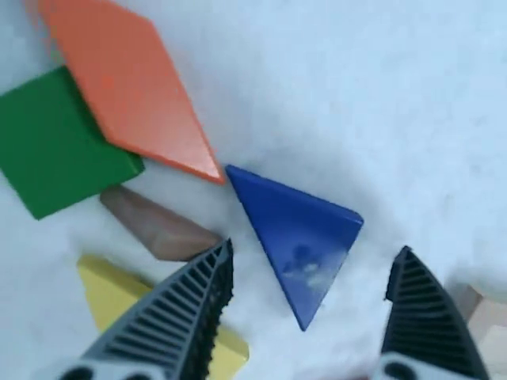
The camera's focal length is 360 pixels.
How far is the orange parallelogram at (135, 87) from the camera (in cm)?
9.3
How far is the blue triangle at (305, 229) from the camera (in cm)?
11.6
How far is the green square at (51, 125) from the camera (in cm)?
9.6
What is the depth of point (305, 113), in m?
0.11
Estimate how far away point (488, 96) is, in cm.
11.3
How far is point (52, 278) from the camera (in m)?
0.12
